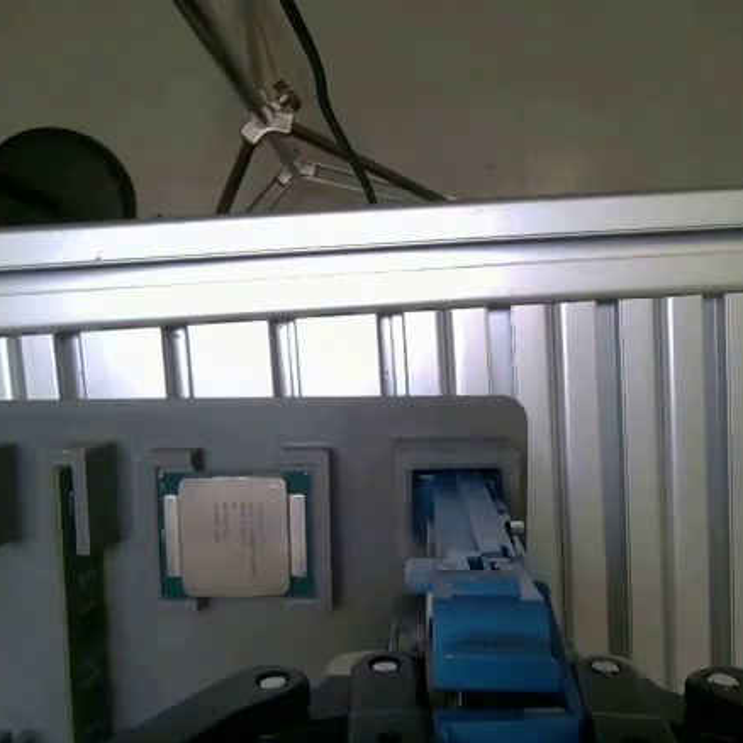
Along the camera's viewing axis, the square silver processor chip is 23.0 centimeters out.
Width-wise, the square silver processor chip comes in at 3.8 centimeters.
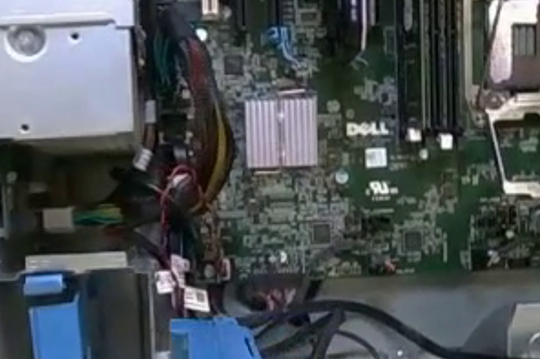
Along the camera's viewing axis, the square silver processor chip seen at (278, 123) is 45.3 centimeters out.
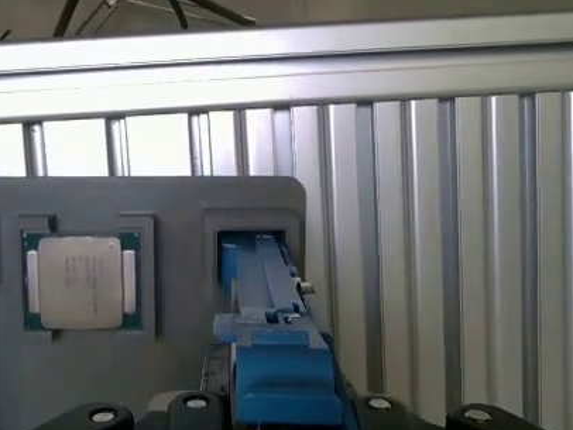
Along the camera's viewing axis, the square silver processor chip is 25.1 centimeters out.
